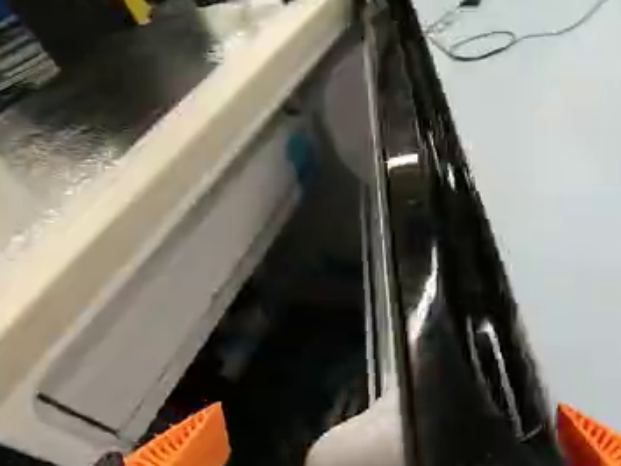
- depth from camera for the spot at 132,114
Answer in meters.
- 0.362 meters, roughly.
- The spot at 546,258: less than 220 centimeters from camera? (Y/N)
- Y
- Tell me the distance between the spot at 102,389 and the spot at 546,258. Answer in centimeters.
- approx 108.1 centimeters
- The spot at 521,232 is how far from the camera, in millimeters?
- Around 1148 millimeters.
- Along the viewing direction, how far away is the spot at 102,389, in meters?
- Roughly 0.283 meters.
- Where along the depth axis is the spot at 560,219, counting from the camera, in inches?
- Around 44.2 inches.
